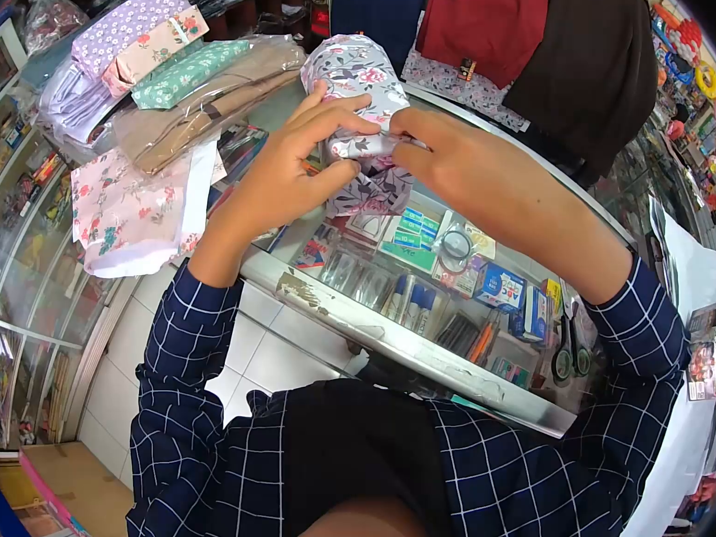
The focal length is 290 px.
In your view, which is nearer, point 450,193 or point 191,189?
point 450,193

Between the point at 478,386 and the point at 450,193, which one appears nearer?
the point at 450,193

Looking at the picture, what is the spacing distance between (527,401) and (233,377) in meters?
1.233

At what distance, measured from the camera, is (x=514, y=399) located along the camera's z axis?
0.231 meters

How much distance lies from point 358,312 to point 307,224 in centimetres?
10.5

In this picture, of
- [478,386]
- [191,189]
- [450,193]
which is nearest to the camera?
[450,193]

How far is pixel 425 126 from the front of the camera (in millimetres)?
155

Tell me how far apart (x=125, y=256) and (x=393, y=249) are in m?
0.409

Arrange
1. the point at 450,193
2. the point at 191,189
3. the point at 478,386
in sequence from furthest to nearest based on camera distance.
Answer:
the point at 191,189 → the point at 478,386 → the point at 450,193

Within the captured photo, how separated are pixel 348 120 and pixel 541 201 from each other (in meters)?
0.141

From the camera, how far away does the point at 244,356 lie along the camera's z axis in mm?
1196

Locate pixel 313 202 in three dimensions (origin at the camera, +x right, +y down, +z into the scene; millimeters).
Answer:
(-32, -47, 197)

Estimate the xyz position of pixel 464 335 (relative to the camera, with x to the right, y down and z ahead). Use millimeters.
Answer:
(184, 114, 459)

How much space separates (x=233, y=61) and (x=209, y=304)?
13.71 inches

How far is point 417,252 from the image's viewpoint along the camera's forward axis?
19.55 inches

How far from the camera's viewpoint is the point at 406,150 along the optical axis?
167 millimetres

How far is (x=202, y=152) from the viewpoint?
29.0 cm

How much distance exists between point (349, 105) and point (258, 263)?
16.4 centimetres

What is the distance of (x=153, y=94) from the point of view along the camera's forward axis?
23.2 cm

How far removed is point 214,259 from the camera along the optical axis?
0.206 m

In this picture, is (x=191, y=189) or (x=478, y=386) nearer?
(x=478, y=386)

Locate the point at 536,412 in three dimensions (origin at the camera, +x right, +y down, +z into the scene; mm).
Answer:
(191, 149, 228)

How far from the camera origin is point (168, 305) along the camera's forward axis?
0.706 feet
